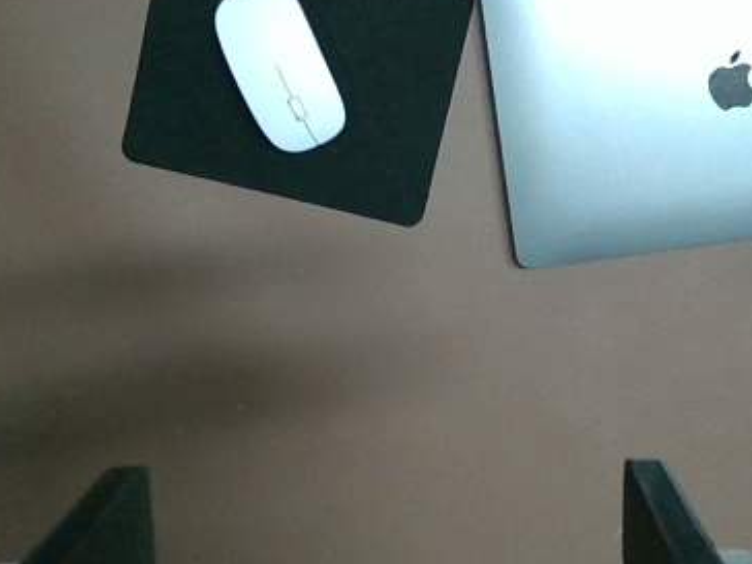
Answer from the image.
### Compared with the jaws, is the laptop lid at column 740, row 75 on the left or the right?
It's right for the laptop lid at column 740, row 75.

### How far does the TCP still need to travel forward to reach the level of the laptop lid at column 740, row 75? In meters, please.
The laptop lid at column 740, row 75: 0.361 meters.

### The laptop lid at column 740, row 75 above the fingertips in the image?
Yes.

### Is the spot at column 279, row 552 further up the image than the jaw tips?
No.

